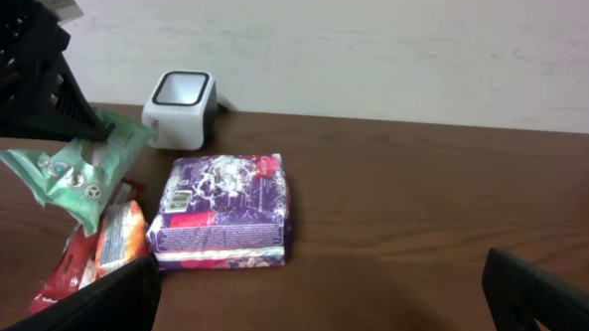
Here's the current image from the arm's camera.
1. If this image were split down the middle into two tiles, which tile would lack the white barcode scanner, right or left?
Right.
2. To get the white barcode scanner closer to the gripper, should someone slide it left or right in the camera image?
Right.
